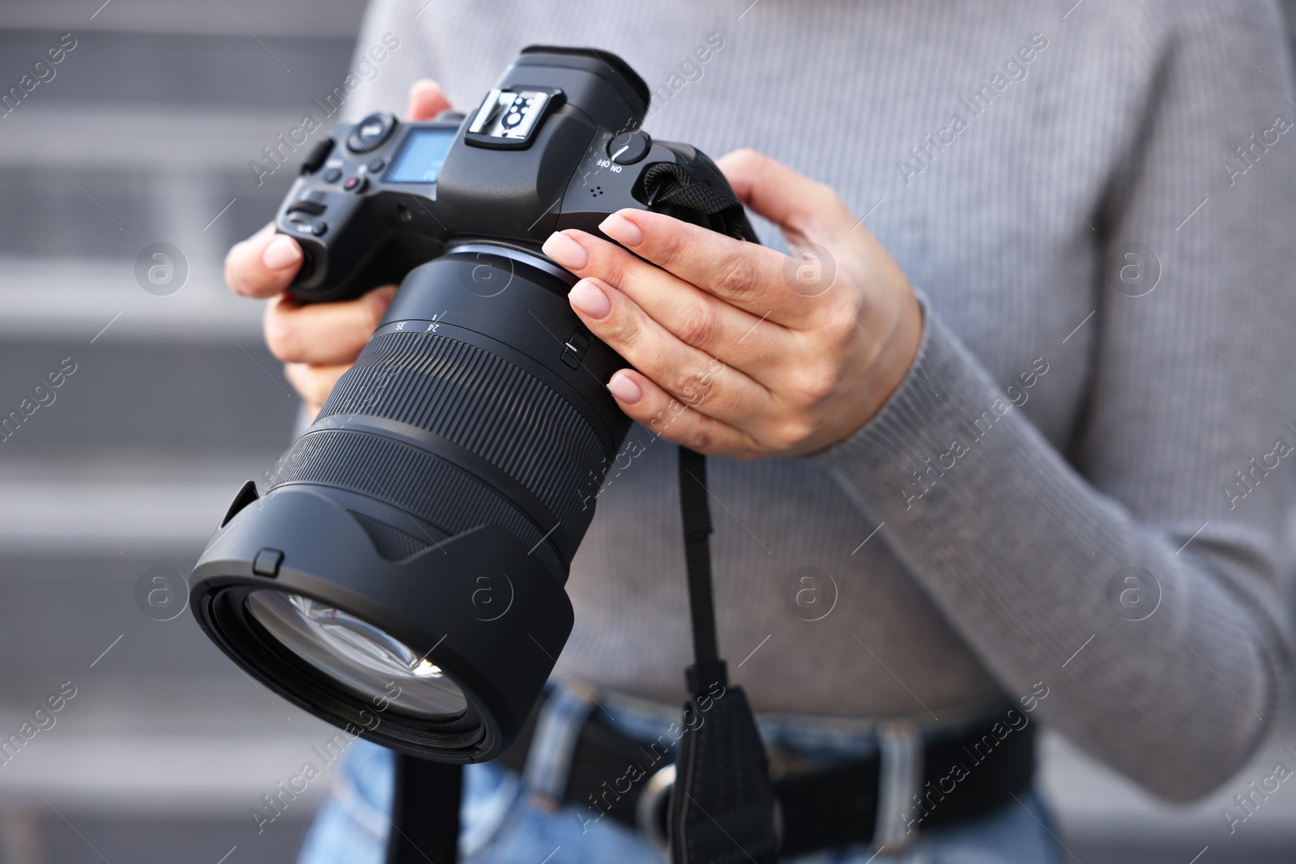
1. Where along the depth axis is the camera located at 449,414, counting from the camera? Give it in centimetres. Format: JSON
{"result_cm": 36.2}
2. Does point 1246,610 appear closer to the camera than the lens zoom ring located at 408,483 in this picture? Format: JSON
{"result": false}
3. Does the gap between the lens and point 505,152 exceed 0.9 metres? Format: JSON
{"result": false}
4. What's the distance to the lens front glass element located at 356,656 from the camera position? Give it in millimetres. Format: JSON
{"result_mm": 387}
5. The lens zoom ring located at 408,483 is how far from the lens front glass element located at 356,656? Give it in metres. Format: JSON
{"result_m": 0.066}
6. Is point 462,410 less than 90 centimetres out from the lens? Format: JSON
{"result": true}
